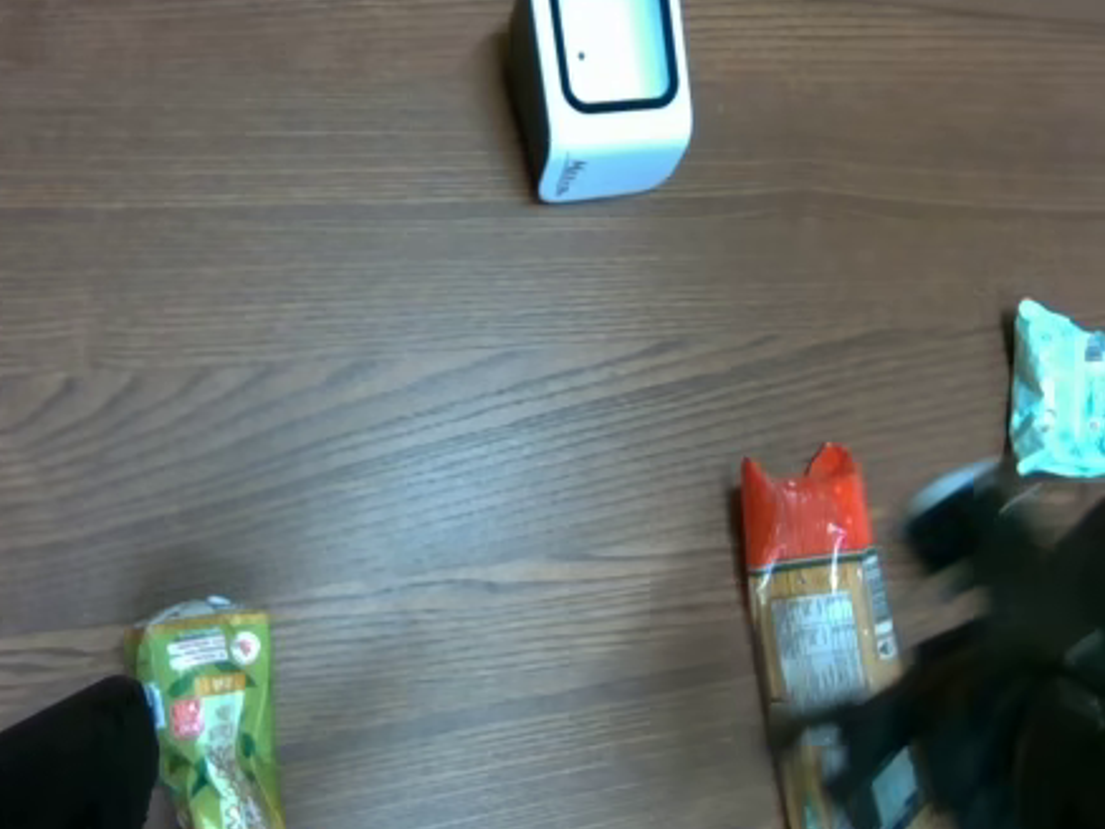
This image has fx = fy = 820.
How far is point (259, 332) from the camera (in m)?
0.436
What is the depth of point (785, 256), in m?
0.547
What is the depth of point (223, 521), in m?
0.412
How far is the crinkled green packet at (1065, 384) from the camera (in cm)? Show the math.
Real size ≈ 11.6 cm
Endpoints: (1065, 317), (1065, 476)
Size in pixels = 476 - 317 = 159 px
Distance = focal length · real size / size in pixels = 820 · 11.6 / 159 = 59.8 cm
